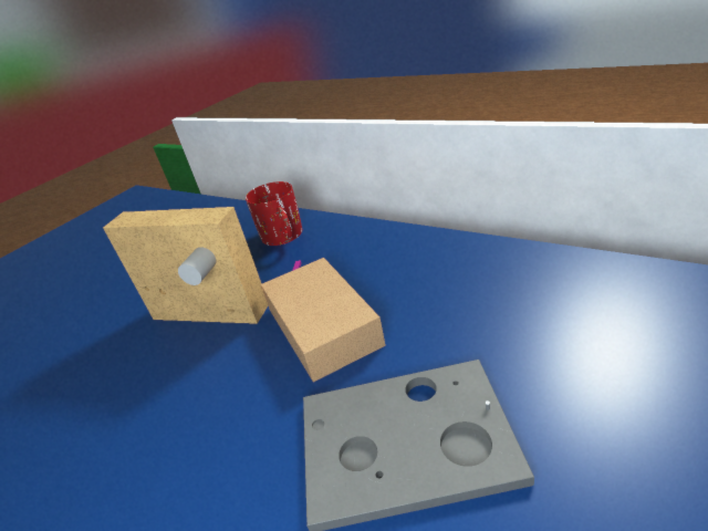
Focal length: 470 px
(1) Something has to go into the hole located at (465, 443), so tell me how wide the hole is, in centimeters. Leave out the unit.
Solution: 5.2
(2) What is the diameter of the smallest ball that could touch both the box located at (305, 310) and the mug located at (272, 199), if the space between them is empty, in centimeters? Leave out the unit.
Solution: 13.8
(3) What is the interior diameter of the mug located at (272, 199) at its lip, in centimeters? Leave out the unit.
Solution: 9.0
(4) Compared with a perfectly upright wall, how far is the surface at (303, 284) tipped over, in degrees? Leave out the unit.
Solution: 90
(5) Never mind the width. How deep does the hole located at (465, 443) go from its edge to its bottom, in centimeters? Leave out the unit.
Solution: 1.0
